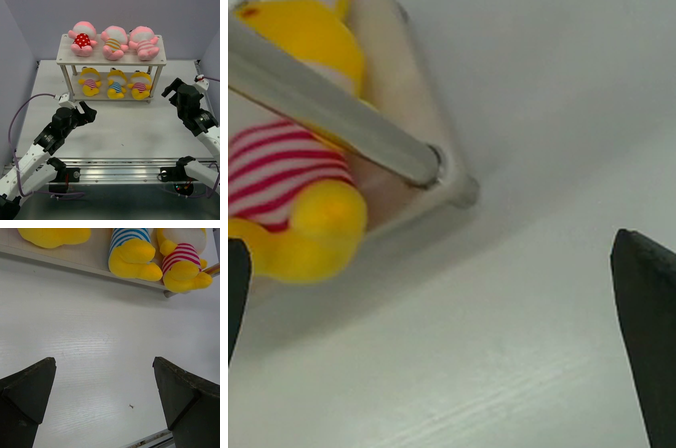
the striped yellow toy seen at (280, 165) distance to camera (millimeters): 339
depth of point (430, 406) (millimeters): 424
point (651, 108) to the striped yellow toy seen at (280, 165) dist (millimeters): 234
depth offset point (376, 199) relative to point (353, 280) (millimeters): -76
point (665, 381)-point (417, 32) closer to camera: point (665, 381)
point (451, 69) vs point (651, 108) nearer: point (651, 108)
